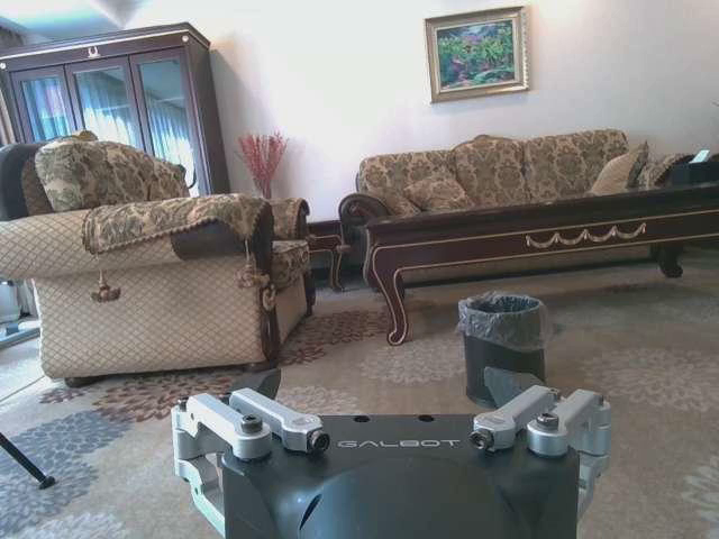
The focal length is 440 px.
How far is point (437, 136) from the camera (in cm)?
365.6
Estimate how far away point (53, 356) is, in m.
1.66
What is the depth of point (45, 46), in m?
3.29
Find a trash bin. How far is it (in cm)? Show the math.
Pixel: (506, 328)
Edges: (465, 352), (546, 342)
Size in pixels = sqrt((546 - 465)^2 + (352 - 342)^2) = 82 px
Real size ≈ 21.1 cm
Distance from the camera = focal length * real size / size in pixels = 440 * 21.1 / 82 = 113.2 cm
